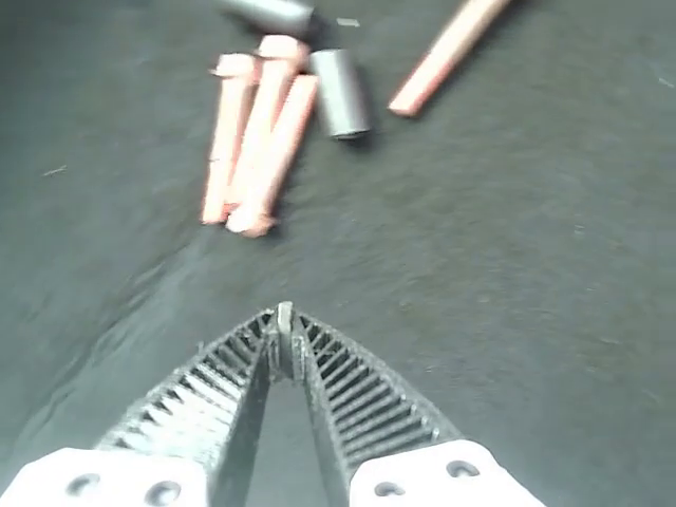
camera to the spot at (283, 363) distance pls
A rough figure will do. Its depth is about 0.12 meters.
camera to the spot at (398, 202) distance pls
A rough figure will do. Its depth is about 0.20 meters.
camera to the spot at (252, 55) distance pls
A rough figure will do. Its depth is about 0.20 meters.
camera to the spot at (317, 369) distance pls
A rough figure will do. Its depth is about 0.11 meters.
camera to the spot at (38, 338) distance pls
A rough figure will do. Its depth is about 0.23 meters.
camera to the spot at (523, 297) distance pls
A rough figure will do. Its depth is about 0.20 meters.
